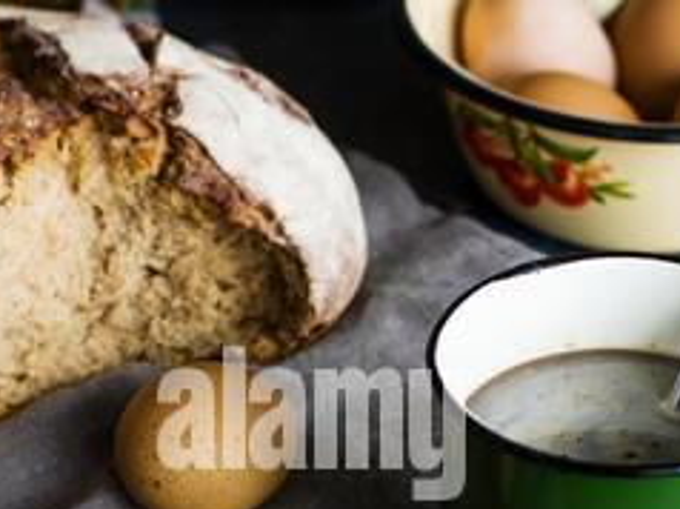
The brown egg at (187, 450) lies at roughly 25.0 inches from the camera.
